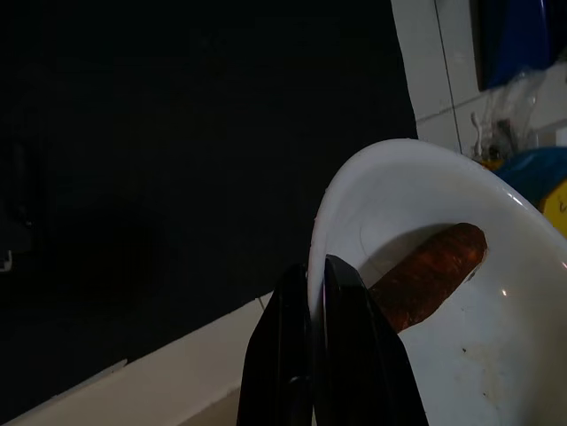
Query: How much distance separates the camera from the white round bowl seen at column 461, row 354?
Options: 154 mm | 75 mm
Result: 154 mm
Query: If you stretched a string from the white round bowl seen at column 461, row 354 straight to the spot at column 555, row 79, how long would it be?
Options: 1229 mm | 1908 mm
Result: 1229 mm
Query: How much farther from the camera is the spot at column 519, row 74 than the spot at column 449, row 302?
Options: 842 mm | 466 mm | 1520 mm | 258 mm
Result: 842 mm
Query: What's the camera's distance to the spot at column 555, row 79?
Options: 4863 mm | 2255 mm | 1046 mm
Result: 1046 mm
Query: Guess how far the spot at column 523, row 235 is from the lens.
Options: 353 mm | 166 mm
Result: 166 mm
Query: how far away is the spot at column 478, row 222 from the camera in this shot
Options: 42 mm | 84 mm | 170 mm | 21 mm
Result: 170 mm
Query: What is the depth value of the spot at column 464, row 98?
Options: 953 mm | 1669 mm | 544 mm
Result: 953 mm
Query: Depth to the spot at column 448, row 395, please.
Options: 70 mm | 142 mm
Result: 142 mm
